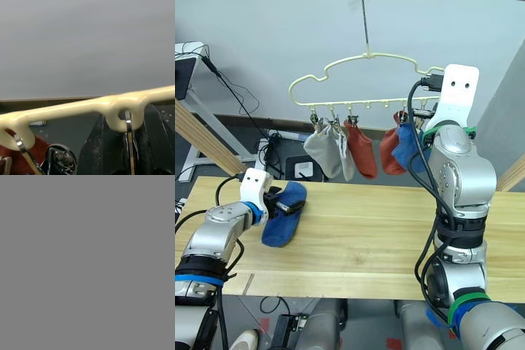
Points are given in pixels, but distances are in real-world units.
distance from pixel 136,132 to pixel 155,124: 0.7 centimetres.
depth to pixel 15,131: 7.4 centimetres.
depth of pixel 155,124: 7.3 centimetres.
pixel 136,132 depth: 7.3 centimetres.
pixel 81,159 depth (from camera): 6.6 centimetres.
